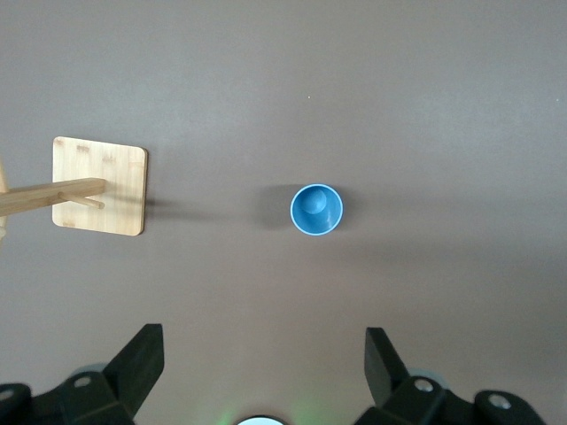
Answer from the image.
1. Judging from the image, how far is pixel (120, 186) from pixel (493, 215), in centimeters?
68.1
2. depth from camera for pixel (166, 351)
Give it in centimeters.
67.8
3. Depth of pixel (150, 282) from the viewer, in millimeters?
651
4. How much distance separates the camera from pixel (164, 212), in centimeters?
62.7
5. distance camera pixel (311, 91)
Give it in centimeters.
59.0
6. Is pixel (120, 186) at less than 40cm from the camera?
No
